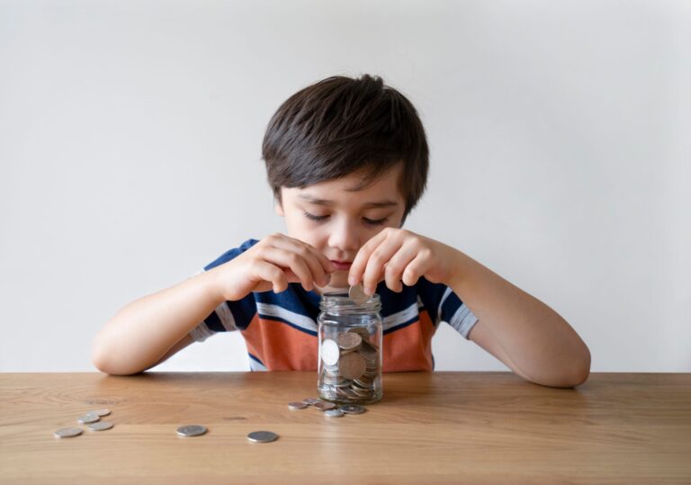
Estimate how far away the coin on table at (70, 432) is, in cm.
71.4
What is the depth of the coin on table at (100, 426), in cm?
72.9
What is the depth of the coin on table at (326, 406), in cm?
81.6
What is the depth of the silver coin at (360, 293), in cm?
88.9
